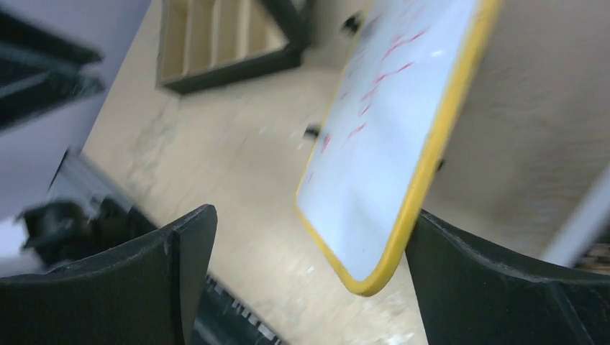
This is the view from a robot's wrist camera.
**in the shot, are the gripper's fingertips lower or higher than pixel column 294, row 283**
higher

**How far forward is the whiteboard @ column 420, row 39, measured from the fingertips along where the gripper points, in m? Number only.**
0.081

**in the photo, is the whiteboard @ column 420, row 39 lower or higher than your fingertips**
higher

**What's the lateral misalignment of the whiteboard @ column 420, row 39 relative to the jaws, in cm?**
6.1 to the right

